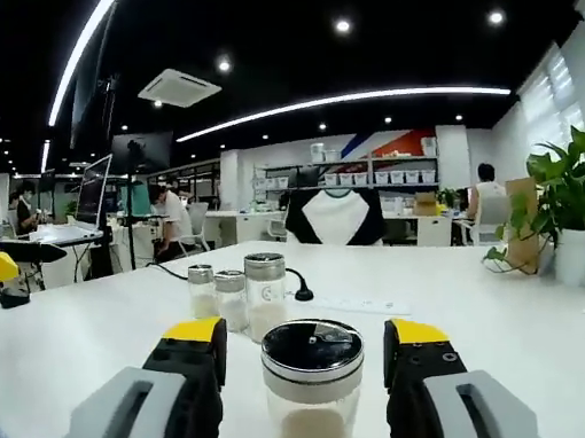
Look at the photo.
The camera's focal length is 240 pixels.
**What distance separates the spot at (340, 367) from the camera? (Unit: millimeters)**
93 mm

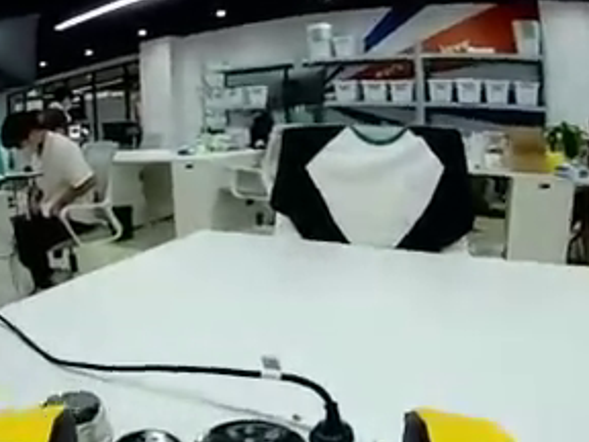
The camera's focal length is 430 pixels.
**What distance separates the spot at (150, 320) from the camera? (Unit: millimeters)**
553 mm

